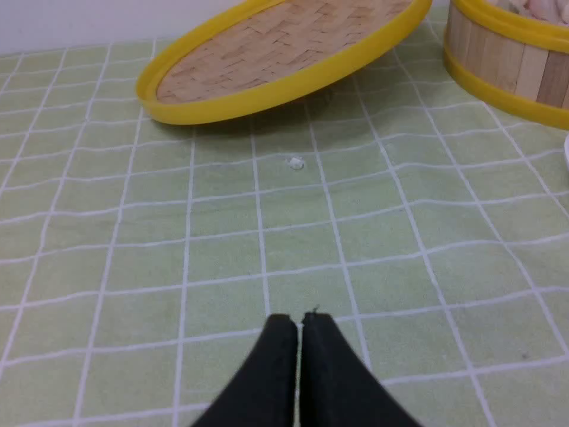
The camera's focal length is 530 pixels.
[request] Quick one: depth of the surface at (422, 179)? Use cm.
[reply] 36.9 centimeters.
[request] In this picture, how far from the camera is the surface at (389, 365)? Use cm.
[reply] 26.6 centimeters.
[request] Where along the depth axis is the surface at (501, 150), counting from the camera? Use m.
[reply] 0.387 meters.
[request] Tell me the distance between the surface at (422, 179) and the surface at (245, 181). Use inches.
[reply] 4.9 inches.
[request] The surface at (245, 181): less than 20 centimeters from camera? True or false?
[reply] False.
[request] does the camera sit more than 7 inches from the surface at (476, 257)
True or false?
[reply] True.
